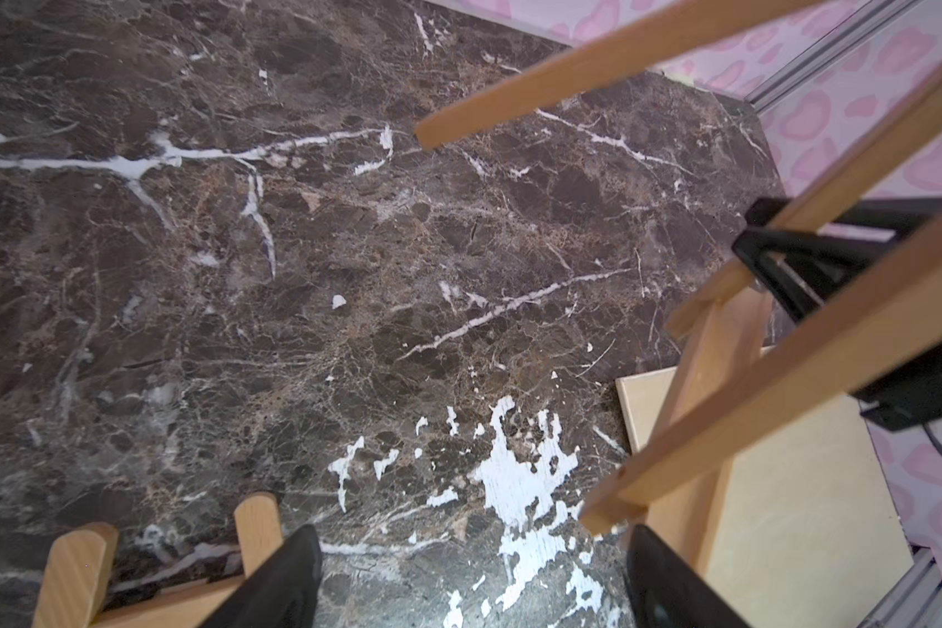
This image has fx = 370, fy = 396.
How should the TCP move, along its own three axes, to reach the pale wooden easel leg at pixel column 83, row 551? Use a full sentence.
The move that takes the tool tip to the pale wooden easel leg at pixel column 83, row 551, in its own frame, is 168 mm to the left, 64 mm down and 41 mm forward.

